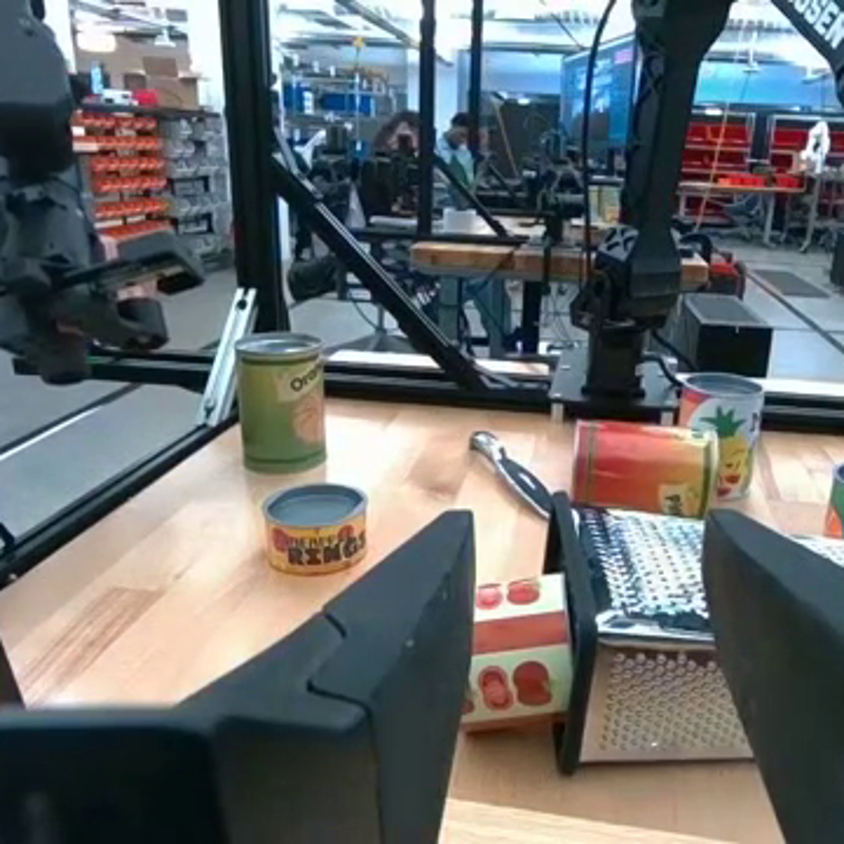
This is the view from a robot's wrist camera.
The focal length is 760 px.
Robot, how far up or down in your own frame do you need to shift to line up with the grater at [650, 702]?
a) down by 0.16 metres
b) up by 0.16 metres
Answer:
a
